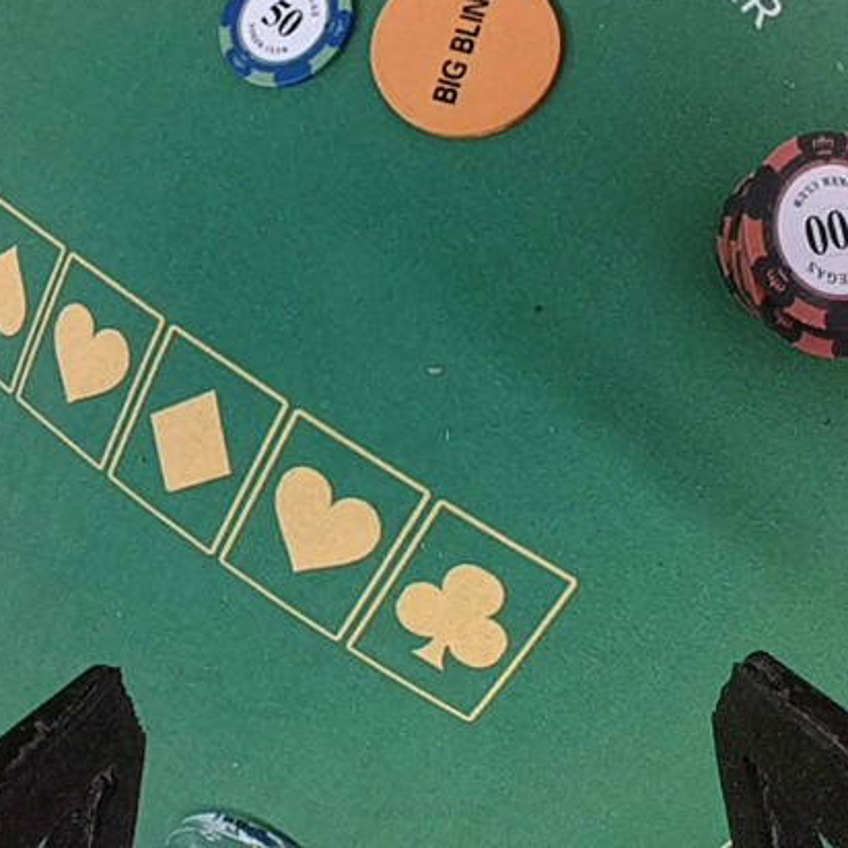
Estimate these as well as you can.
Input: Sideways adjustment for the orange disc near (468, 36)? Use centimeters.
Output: right 1.1 cm
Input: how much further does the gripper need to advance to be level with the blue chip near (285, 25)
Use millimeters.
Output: around 135 mm
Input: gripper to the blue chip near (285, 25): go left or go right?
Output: left
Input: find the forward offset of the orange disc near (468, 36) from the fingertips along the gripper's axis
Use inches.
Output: around 4.8 in
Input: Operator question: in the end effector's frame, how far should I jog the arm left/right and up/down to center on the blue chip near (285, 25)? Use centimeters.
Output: left 3.8 cm, then up 9.3 cm
